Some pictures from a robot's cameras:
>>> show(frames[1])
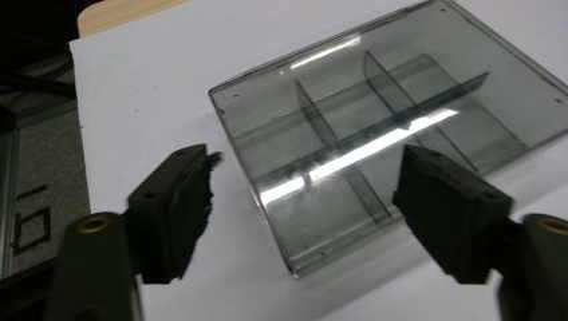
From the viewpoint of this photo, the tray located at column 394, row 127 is 21.3 cm away.
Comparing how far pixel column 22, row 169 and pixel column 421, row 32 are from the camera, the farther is pixel column 22, row 169.
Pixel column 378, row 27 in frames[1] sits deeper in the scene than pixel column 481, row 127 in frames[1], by 5.8 cm.
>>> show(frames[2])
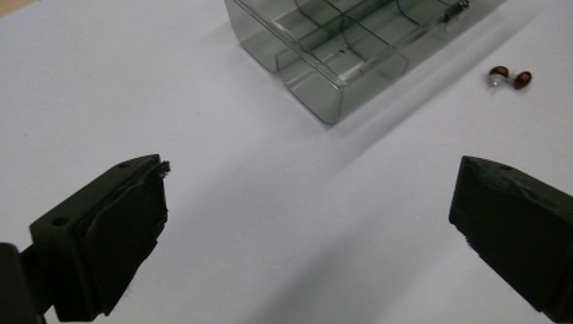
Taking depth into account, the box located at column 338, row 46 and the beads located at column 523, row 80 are 12.7 cm apart.
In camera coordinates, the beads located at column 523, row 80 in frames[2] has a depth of 19.4 cm.
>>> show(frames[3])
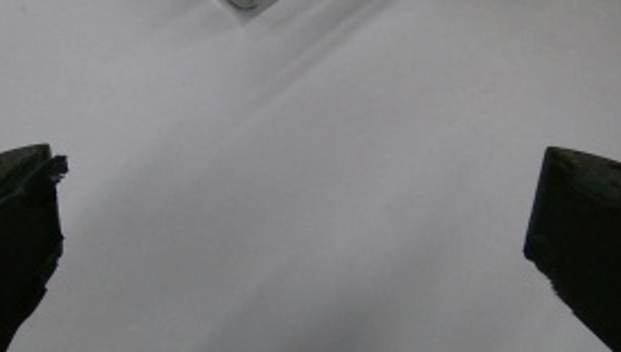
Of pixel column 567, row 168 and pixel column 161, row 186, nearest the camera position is pixel column 567, row 168.
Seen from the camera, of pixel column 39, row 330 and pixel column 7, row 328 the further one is pixel column 39, row 330.
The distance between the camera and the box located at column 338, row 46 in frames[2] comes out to 22.6 cm.
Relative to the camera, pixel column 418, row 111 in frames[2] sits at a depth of 20.0 cm.
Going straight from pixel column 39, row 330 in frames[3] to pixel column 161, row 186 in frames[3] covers 5.6 cm.
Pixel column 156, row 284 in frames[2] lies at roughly 16.1 cm from the camera.
